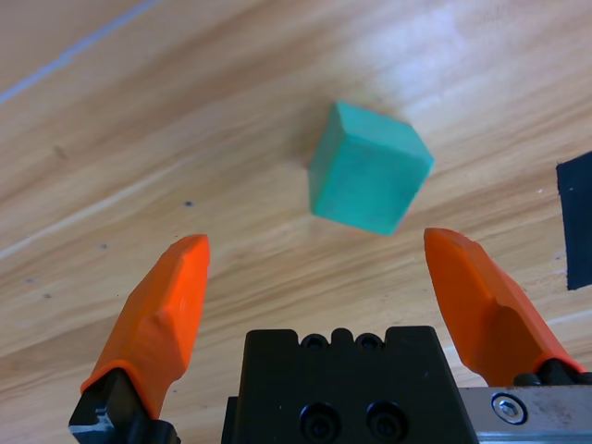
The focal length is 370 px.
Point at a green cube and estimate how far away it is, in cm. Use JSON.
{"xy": [367, 169], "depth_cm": 14.7}
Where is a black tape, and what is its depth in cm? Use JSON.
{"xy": [575, 219], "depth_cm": 20.8}
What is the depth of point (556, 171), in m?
0.190
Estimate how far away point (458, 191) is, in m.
0.199
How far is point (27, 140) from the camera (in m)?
0.186
